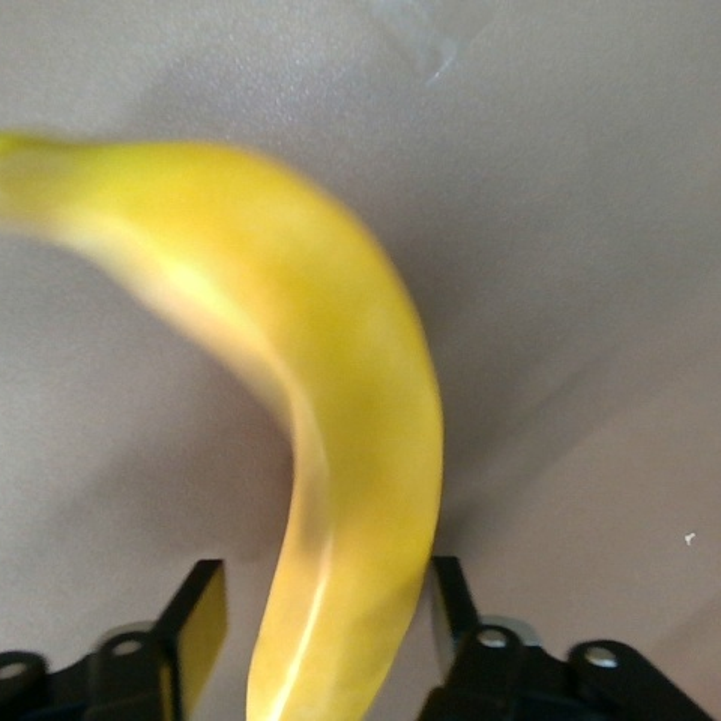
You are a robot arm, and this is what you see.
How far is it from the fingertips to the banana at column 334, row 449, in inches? 2.4
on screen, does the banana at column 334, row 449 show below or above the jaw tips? above
